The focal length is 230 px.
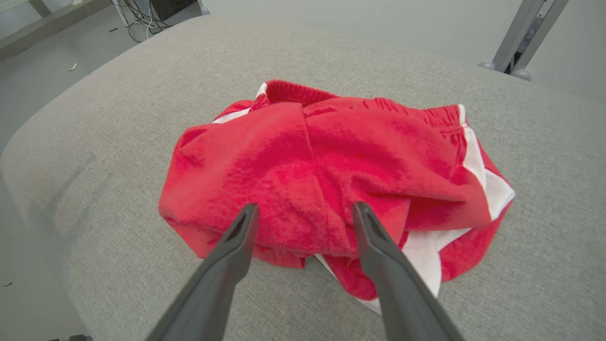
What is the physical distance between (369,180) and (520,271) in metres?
0.127

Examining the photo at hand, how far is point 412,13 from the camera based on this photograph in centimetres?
51.4

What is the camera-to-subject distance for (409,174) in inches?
4.20

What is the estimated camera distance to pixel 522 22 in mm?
421

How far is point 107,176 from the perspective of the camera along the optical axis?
240mm

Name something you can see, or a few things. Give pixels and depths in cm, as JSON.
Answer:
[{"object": "garment", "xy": [331, 166], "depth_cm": 11.1}]

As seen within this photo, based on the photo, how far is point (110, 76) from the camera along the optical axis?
0.374 metres

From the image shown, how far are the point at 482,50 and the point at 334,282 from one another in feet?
1.955

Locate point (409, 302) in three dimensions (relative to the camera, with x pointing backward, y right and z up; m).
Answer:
(-0.062, 0.028, -0.035)

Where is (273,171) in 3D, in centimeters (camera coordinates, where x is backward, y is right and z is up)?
(-11.2, -1.3, 0.0)

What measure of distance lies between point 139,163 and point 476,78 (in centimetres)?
39.4

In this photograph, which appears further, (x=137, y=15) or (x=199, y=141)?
(x=137, y=15)

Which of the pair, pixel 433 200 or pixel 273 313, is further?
pixel 273 313

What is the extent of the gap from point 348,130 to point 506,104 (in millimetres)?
238

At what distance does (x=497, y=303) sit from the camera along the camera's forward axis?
135mm

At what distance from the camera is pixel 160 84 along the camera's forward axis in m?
0.324

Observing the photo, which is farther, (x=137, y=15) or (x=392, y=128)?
(x=137, y=15)

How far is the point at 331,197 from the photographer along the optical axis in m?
0.111
